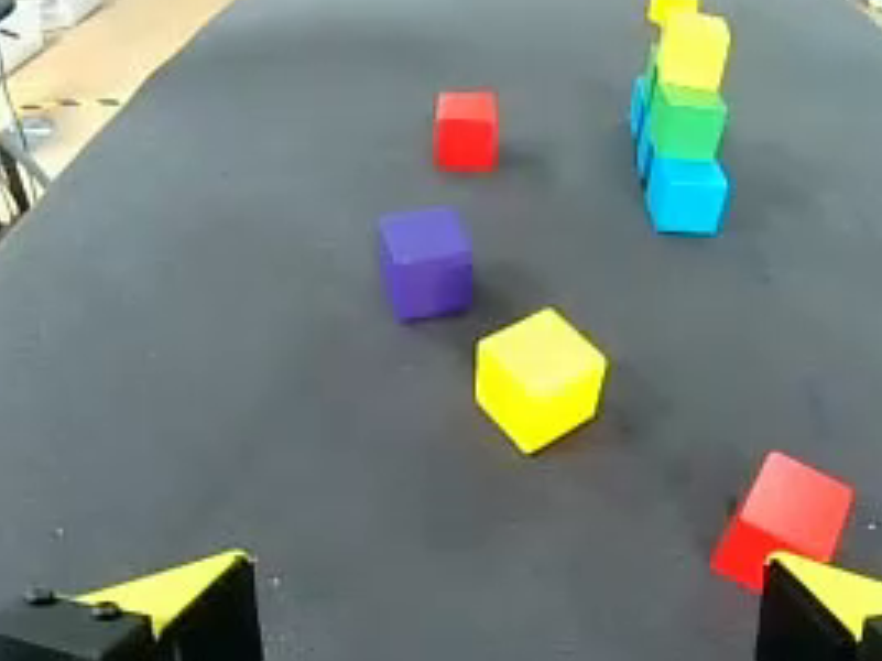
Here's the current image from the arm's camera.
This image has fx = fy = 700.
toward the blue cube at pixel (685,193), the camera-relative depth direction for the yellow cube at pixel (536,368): farther
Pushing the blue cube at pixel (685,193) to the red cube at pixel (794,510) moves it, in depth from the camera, closer
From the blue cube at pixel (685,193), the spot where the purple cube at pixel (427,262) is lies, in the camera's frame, 109 millimeters to the left, 38 millimeters down and 64 millimeters back.
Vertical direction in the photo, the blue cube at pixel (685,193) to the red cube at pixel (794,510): down.
